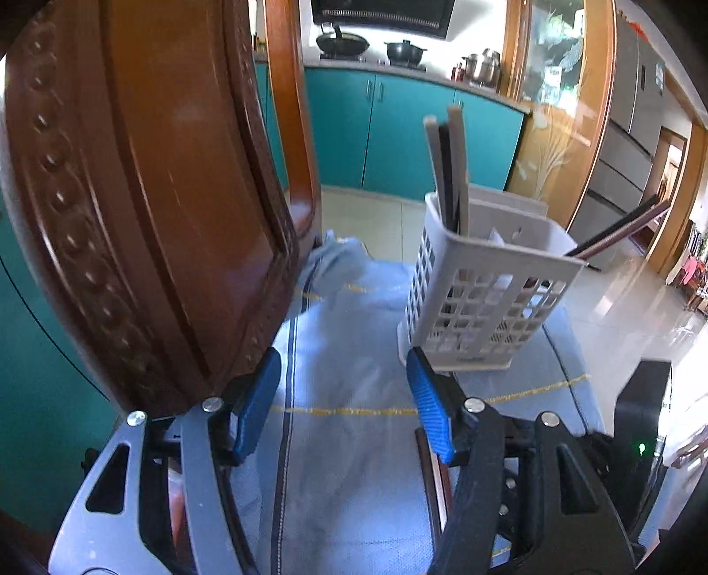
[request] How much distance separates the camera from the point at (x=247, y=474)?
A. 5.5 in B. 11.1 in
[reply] A
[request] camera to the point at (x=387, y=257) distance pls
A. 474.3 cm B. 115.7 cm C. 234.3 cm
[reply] B
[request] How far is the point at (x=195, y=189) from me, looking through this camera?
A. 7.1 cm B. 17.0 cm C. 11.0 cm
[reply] C
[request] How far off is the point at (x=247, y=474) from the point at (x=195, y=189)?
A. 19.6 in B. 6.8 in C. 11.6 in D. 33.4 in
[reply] B
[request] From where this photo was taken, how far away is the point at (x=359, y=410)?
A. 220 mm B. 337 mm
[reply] A
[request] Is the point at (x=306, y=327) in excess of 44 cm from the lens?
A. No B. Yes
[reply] A
